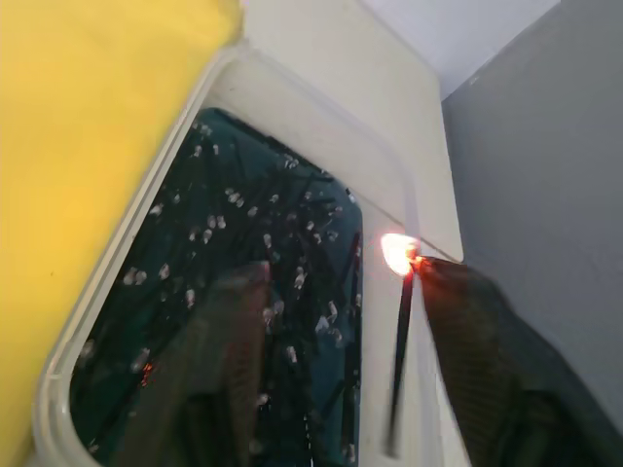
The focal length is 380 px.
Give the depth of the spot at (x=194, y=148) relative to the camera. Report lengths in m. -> 0.201 metres
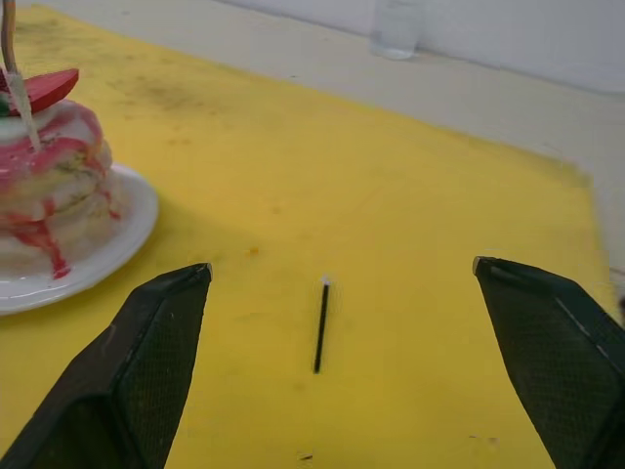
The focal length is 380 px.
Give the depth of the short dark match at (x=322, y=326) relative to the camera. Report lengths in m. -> 0.182 metres
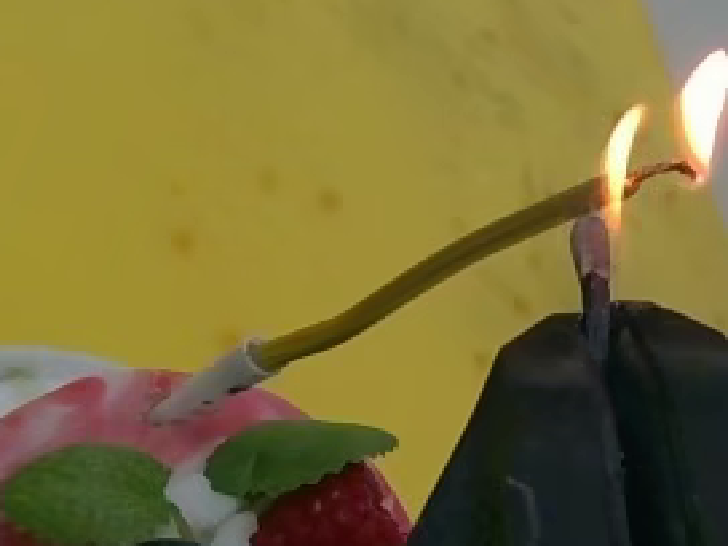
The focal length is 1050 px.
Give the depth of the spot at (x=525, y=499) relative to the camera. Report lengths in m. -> 0.068 metres
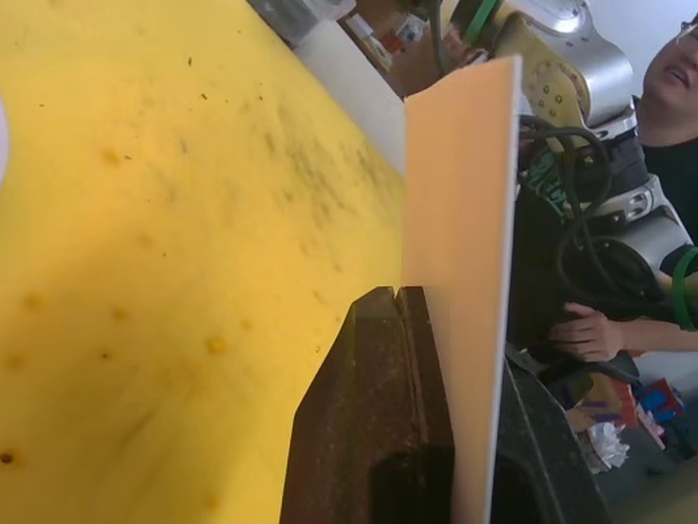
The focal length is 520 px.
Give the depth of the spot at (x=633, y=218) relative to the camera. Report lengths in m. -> 0.376 metres
